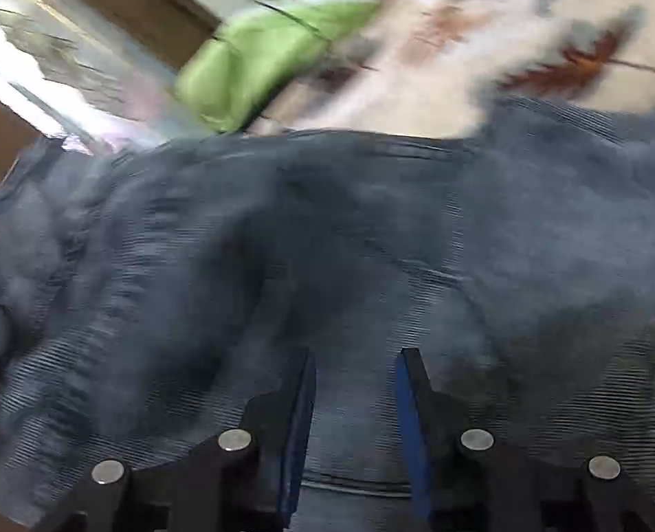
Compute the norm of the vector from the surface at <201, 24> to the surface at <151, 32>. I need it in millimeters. About 160 mm.
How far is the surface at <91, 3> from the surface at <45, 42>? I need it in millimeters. About 182 mm.
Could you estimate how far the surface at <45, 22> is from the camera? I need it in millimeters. About 828 mm.
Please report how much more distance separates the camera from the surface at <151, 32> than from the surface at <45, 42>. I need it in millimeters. About 167 mm.
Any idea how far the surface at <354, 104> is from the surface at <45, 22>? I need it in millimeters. About 1009 mm.
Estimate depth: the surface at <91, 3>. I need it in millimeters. About 896 mm.
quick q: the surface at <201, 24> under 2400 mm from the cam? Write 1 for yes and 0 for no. 1
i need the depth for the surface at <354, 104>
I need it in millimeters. About 478 mm.
